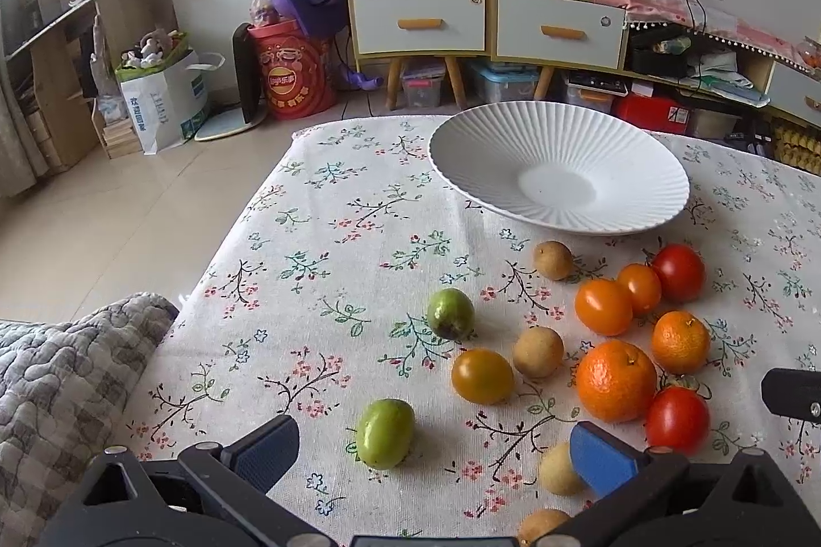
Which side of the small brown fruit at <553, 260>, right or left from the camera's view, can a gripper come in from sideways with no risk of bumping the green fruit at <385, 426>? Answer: right
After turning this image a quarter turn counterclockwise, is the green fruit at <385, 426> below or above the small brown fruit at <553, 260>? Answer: below
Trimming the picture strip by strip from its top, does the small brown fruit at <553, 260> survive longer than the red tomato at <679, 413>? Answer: no
